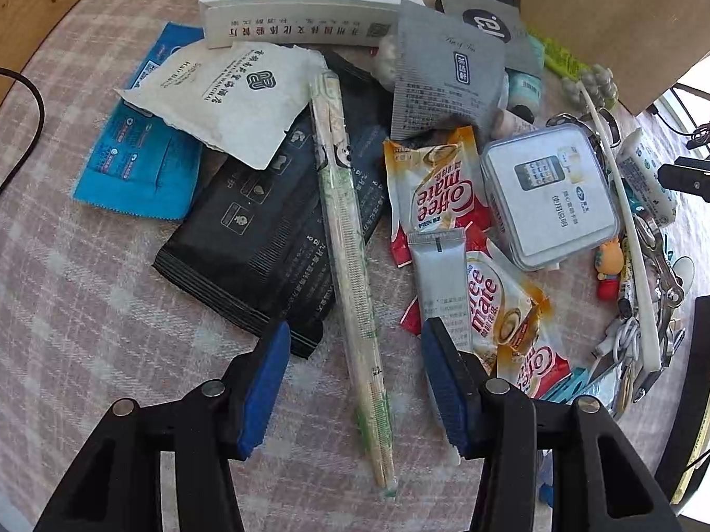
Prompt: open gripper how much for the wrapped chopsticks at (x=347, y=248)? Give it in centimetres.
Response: about 1.4 cm

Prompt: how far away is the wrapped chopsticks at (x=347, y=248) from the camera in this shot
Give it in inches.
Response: about 5.0 in

